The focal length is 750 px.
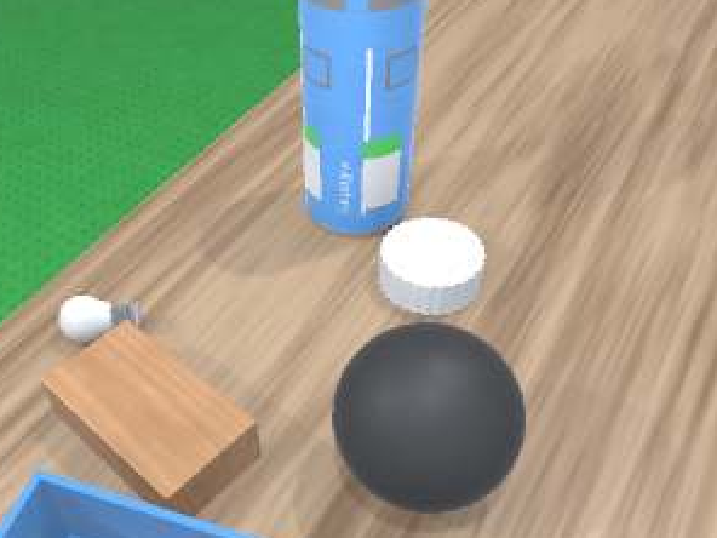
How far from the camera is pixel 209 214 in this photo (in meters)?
0.397

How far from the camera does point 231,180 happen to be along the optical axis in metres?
0.419

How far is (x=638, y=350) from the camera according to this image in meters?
0.336

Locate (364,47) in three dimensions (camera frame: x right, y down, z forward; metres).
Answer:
(0.002, -0.090, 0.313)

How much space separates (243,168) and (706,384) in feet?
0.835

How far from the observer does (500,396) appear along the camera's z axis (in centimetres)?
24.3

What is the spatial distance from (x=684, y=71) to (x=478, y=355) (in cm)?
33.9

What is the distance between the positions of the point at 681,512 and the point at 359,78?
0.208 meters

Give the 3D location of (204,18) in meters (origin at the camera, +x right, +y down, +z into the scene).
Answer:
(-0.422, -0.683, 2.061)

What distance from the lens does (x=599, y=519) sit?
0.908 feet

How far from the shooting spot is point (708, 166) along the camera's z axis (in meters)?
0.433

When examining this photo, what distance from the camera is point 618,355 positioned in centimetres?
33.4

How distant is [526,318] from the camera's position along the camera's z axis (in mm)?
348
